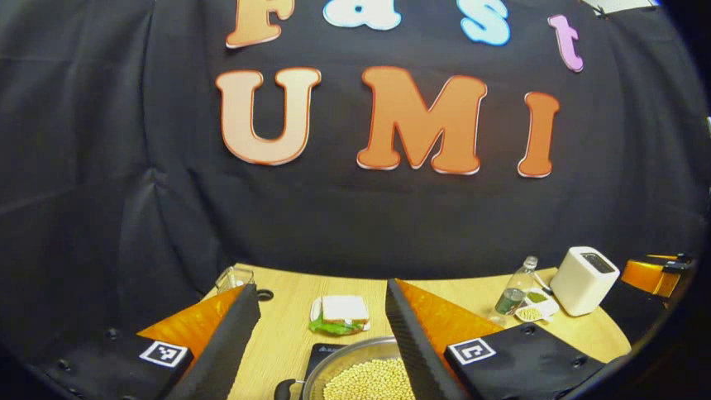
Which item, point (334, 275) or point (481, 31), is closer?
point (481, 31)

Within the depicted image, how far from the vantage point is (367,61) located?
62.9 cm

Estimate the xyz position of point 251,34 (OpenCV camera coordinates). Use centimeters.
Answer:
(-29.9, -56.7, 60.4)

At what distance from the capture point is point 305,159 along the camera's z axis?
742mm

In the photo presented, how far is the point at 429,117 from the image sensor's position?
0.673m

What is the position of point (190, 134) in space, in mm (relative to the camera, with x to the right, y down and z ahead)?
(-551, -241, 736)

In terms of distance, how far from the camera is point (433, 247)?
0.830m

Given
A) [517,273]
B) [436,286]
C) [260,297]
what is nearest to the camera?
[517,273]

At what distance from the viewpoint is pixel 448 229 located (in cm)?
80.1

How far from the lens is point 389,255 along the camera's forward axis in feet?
2.790

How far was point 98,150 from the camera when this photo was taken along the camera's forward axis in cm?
47.1

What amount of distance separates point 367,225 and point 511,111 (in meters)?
0.593

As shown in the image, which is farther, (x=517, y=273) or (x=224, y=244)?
(x=224, y=244)

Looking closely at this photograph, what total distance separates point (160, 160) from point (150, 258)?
0.407 m

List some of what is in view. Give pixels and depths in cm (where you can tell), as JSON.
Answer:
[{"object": "sandwich", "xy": [341, 311], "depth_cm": 61.3}, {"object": "pot", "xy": [365, 396]}]

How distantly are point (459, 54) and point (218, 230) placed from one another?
1.031 meters

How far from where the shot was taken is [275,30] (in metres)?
0.600

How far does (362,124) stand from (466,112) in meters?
0.302
